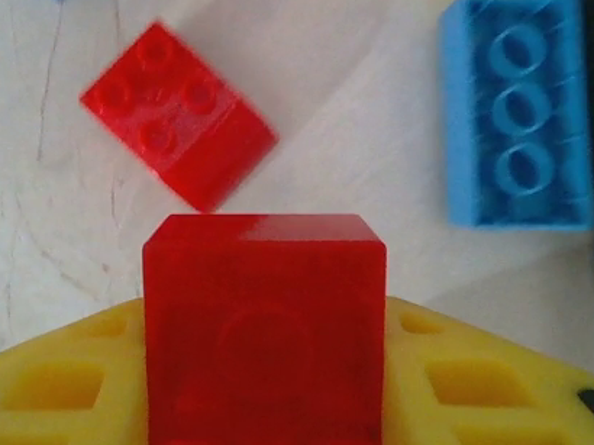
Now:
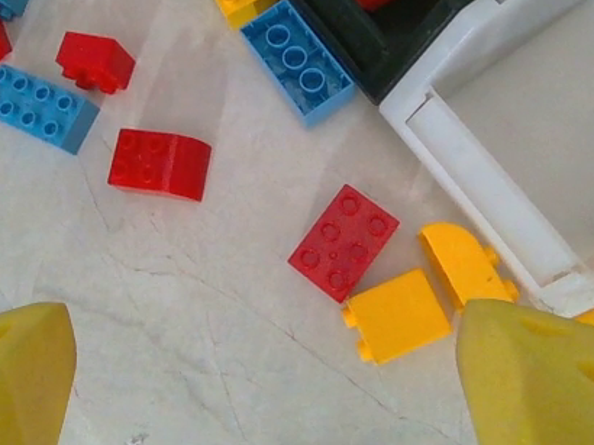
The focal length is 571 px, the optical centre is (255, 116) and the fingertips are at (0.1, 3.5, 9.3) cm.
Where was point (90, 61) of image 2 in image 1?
out of view
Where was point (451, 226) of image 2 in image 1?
out of view
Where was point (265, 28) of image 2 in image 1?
[504, 19]
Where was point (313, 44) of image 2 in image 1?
[560, 102]
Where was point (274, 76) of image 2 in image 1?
[467, 114]
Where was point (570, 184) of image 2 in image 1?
out of view
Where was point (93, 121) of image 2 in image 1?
out of view
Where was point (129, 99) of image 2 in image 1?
out of view
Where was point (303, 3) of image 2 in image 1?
out of view
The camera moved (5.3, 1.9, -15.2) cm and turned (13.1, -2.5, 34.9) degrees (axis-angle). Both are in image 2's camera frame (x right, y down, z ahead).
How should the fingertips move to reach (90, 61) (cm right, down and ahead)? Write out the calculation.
Same point in image 1: out of view, so can't triangulate
Depth by eye ≈ 31.1 cm
Right of the camera = (x - centre x) * depth / focal length = (90 - 255) * 31.1 / 571 = -9.0 cm
Down from the camera = (y - centre y) * depth / focal length = (61 - 116) * 31.1 / 571 = -3.0 cm
Offset = (right, down, depth) - fingertips = (-9.0, -3.0, 31.1) - (0.1, 3.5, 9.3) = (-9.1, -6.5, 21.8) cm
Between the fingers? no
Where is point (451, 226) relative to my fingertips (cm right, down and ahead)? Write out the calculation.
Same point in image 1: out of view, so can't triangulate
Depth by eye ≈ 25.3 cm
Right of the camera = (x - centre x) * depth / focal length = (451 - 255) * 25.3 / 571 = 8.7 cm
Down from the camera = (y - centre y) * depth / focal length = (226 - 116) * 25.3 / 571 = 4.9 cm
Offset = (right, down, depth) - fingertips = (8.7, 4.9, 25.3) - (0.1, 3.5, 9.3) = (8.6, 1.4, 16.0) cm
Between the fingers? no
